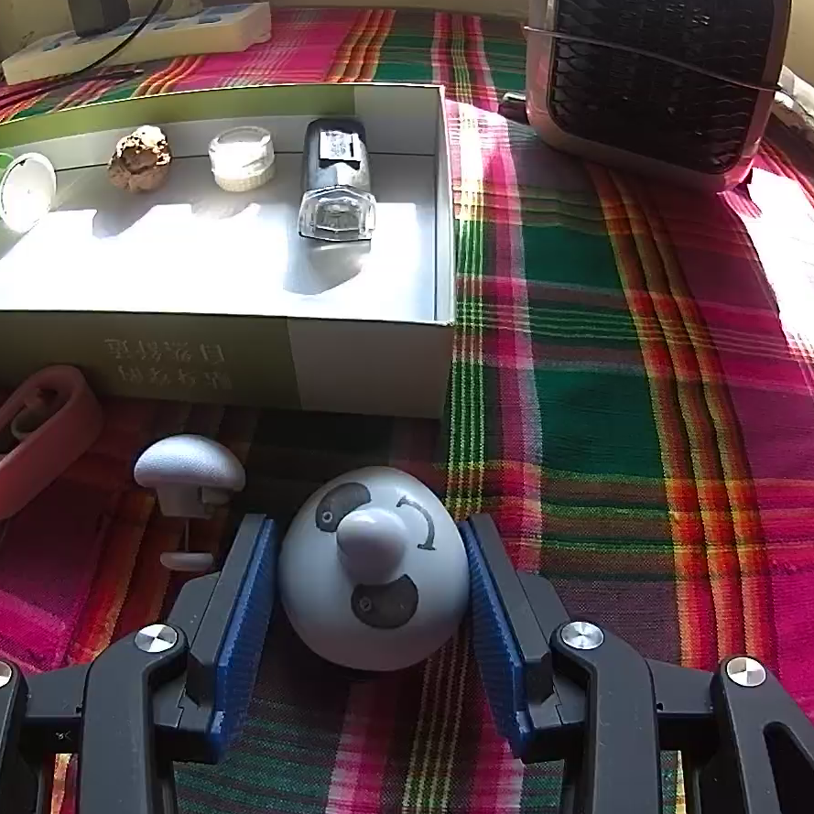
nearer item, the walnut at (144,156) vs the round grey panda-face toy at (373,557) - the round grey panda-face toy
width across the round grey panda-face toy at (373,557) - 38mm
